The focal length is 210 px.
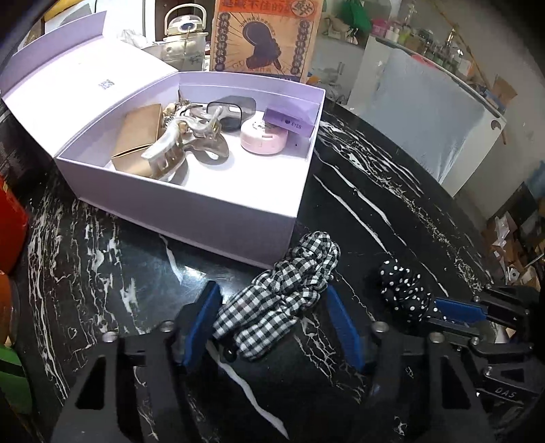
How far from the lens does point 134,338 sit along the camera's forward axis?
0.065m

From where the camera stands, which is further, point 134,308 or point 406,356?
point 134,308

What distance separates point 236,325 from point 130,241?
0.106 m

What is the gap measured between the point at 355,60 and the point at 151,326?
2297 mm

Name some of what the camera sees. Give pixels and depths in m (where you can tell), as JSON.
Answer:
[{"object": "pink round compact", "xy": [262, 135], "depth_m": 0.185}, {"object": "printed paper bag", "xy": [262, 34]}, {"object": "black-and-white gingham scrunchie", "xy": [283, 289], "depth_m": 0.109}, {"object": "open lilac box", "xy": [190, 204], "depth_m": 0.103}, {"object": "glass kettle", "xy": [185, 36]}]

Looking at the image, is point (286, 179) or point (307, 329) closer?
point (307, 329)

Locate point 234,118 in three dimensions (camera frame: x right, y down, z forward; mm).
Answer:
(-40, -121, 200)

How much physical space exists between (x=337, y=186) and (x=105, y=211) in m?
0.224

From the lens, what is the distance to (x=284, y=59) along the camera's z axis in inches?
9.11

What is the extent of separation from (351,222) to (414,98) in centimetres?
75.4

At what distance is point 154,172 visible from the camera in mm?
138

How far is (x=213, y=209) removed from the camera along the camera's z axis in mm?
102

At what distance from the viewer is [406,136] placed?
599mm

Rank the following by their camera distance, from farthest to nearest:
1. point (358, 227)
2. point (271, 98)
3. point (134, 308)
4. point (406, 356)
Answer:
1. point (271, 98)
2. point (358, 227)
3. point (134, 308)
4. point (406, 356)

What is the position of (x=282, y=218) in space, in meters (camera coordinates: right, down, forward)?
(0.005, -0.005, 0.094)

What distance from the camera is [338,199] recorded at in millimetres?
185

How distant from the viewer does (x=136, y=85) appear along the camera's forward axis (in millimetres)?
171

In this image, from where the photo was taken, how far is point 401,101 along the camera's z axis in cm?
55.9
